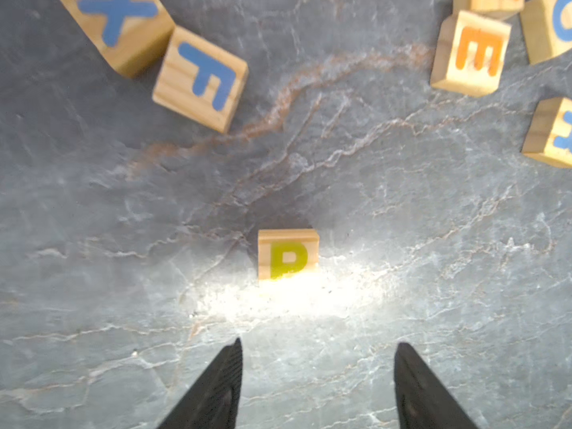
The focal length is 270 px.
Measured from the camera, the farther of the spot at pixel (x=181, y=122) and the spot at pixel (x=380, y=322) is the spot at pixel (x=380, y=322).
Along the camera's viewing axis, the spot at pixel (x=289, y=88) is 0.13 metres out.
The camera is separated from the spot at pixel (x=410, y=133) by 0.14 metres.
Relative to the camera, the spot at pixel (x=286, y=375) sits at a depth of 0.16 metres.
The depth of the spot at pixel (x=130, y=19) is 0.11 metres.
From the lens, the spot at pixel (x=239, y=3) is about 0.12 metres away.
